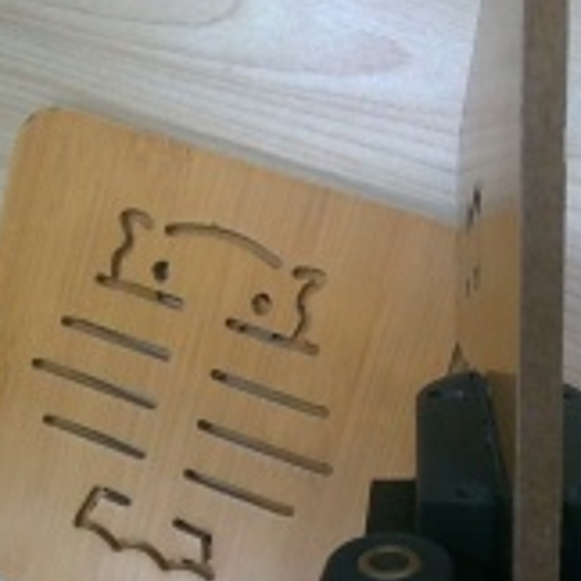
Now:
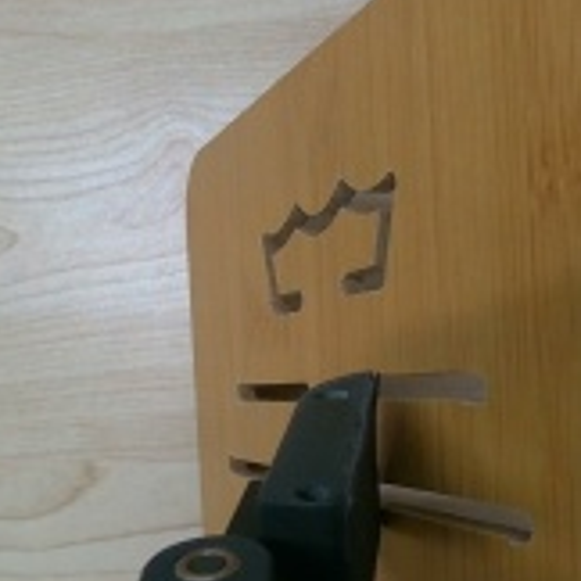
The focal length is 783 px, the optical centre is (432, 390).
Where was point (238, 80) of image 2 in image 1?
out of view
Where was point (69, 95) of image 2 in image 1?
out of view
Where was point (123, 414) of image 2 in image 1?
out of view
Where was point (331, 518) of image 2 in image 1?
moved
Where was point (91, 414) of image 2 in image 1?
out of view
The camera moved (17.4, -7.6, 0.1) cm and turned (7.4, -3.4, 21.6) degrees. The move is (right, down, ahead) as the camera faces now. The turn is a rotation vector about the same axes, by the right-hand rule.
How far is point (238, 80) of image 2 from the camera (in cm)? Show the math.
Same point in image 1: out of view, so can't triangulate
Depth ≈ 17.9 cm
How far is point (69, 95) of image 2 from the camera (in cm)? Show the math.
Same point in image 1: out of view, so can't triangulate
Depth ≈ 18.9 cm
